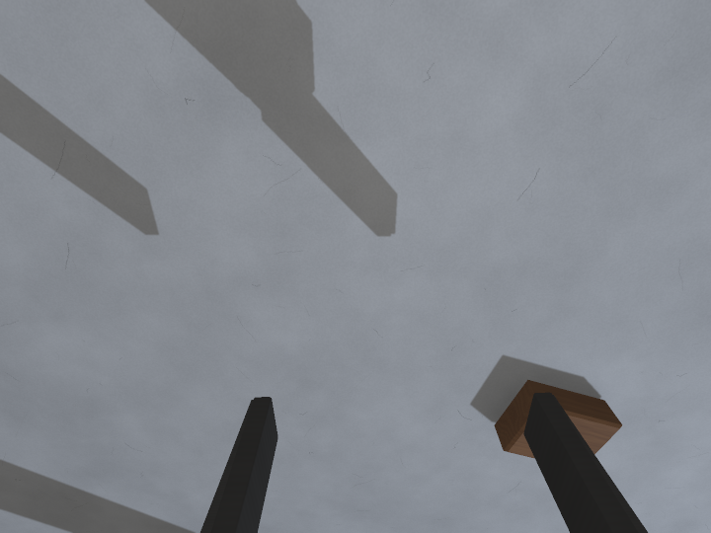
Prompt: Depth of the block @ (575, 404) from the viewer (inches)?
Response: 7.1 in.

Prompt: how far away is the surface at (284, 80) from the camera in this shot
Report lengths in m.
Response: 0.126 m.

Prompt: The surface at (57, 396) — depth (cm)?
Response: 20.1 cm.

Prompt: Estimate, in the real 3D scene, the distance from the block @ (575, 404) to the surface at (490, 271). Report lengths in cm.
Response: 8.3 cm.

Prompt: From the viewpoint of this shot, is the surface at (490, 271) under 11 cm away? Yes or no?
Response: No.

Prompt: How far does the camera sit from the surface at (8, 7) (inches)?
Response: 4.6 in.

